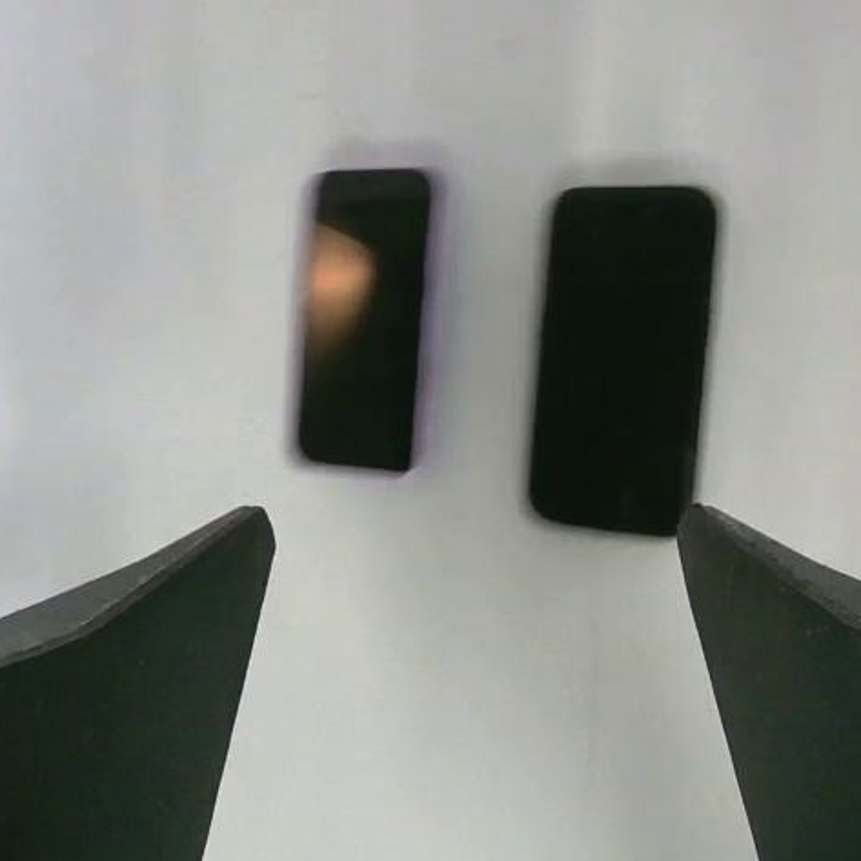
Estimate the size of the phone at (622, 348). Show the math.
Actual span ~ 15.4 cm
Edges: (605, 531), (638, 188)
Apparent span = sqrt((638 - 605)**2 + (531 - 188)**2) = 345 px
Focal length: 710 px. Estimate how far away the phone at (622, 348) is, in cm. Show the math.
Depth = focal length * actual span / apparent span = 710 * 15.4 / 345 = 31.7 cm
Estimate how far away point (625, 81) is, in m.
0.322
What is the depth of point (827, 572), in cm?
10.2
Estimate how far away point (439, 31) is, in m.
0.347
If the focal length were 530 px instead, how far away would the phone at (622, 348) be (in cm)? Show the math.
Depth = focal length * actual span / apparent span = 530 * 15.4 / 345 = 23.7 cm
